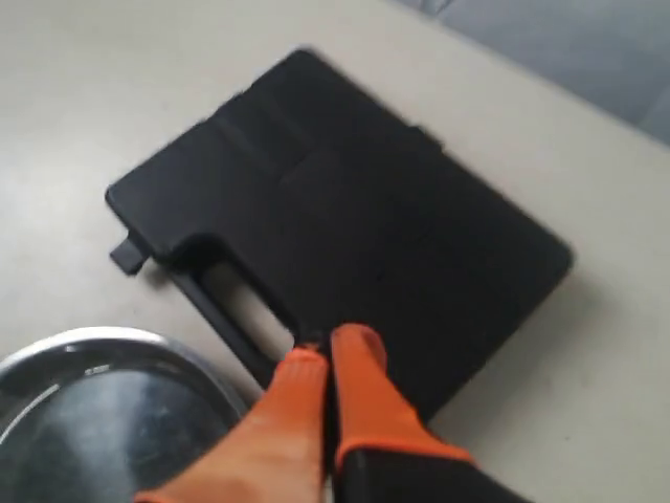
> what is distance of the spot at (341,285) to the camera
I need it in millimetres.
348 millimetres
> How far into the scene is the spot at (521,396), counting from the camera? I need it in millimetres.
352 millimetres
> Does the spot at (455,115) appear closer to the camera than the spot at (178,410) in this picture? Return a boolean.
False
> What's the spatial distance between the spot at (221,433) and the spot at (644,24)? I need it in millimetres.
437 millimetres
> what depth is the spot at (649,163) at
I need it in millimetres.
403 millimetres
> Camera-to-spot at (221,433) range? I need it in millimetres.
355 millimetres
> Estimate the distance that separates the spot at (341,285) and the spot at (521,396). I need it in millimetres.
144 millimetres
